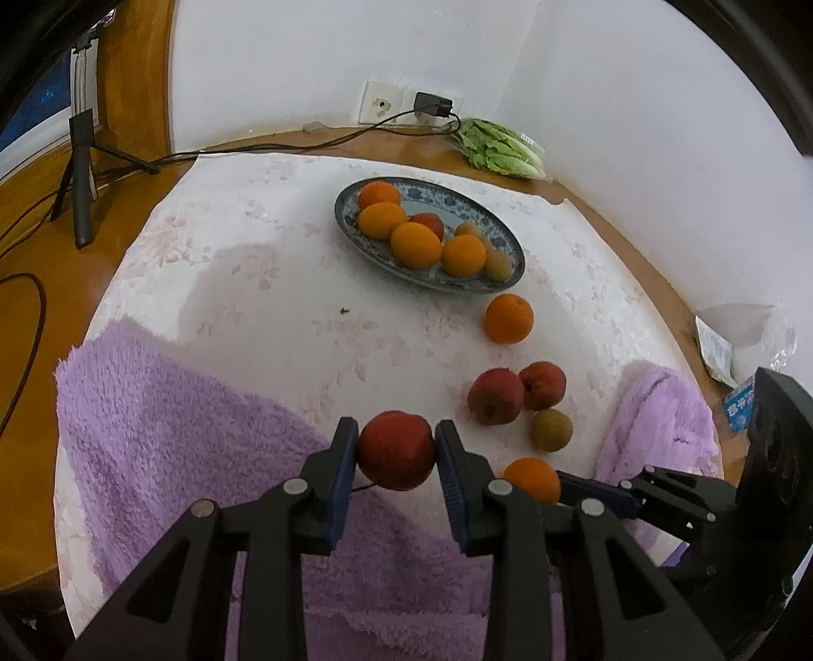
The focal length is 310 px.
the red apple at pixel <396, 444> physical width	0.029 m.
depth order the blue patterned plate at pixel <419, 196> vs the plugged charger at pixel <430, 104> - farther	The plugged charger.
